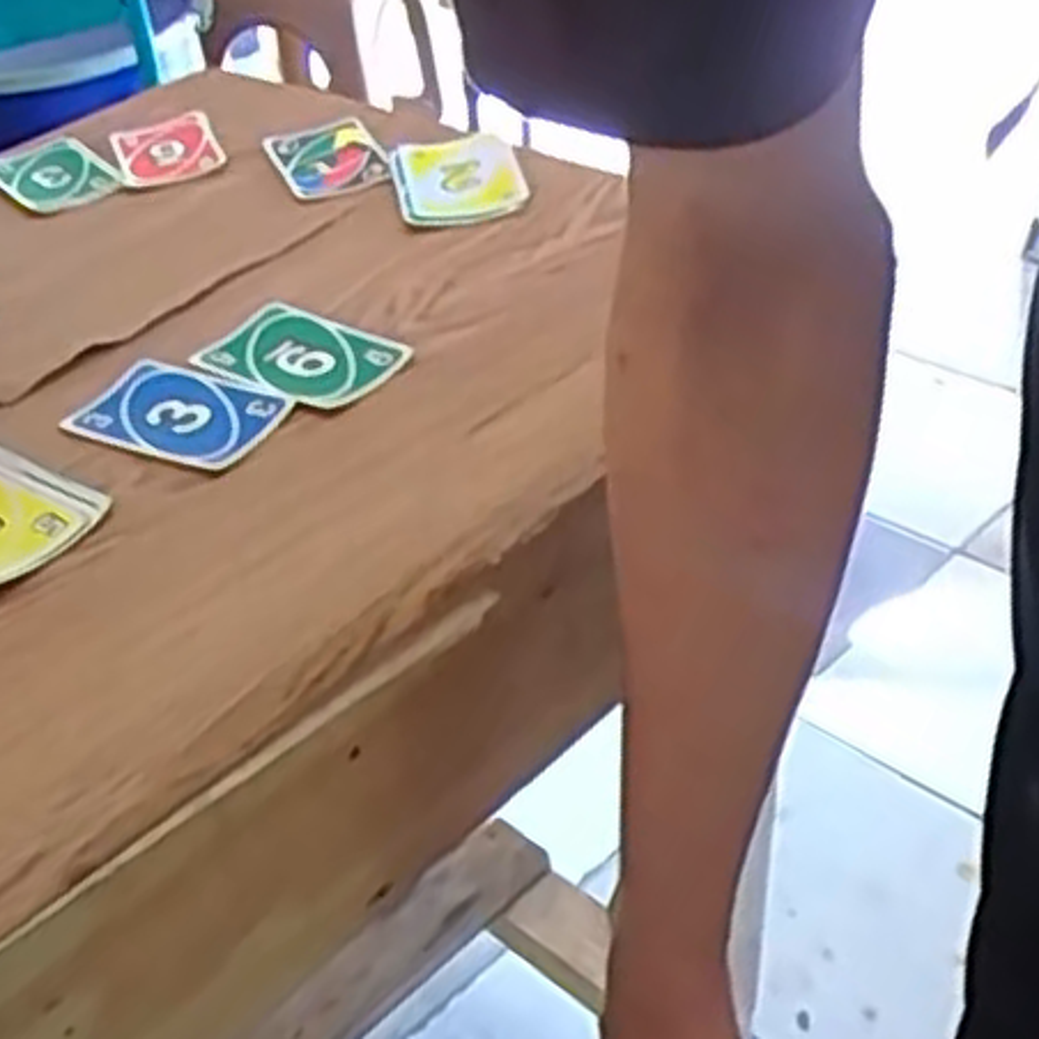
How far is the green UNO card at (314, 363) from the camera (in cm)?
59.8
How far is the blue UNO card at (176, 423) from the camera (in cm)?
57.6
